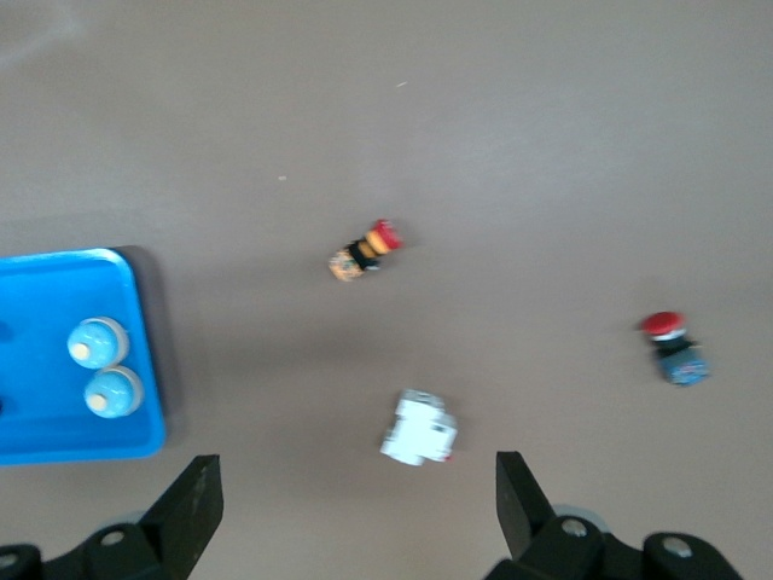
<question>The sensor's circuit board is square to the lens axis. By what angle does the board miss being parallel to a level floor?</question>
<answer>12°</answer>
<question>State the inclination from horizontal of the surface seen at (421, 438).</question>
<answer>2°</answer>
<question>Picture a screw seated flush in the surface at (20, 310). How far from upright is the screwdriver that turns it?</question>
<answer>1°</answer>
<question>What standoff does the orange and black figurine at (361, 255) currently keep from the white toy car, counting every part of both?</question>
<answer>14.3 cm</answer>
